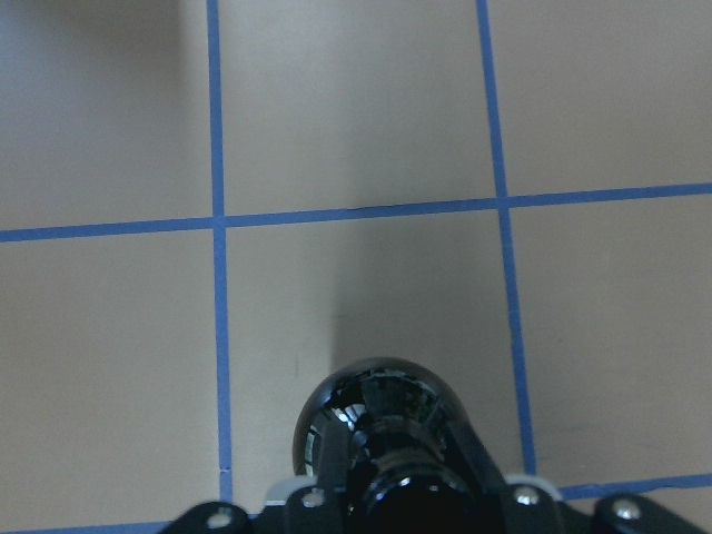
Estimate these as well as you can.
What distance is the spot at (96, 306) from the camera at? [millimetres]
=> 416
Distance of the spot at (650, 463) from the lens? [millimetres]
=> 413
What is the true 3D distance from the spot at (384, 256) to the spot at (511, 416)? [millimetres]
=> 165
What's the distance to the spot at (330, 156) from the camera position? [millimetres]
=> 438
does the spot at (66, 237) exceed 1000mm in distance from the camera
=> No.
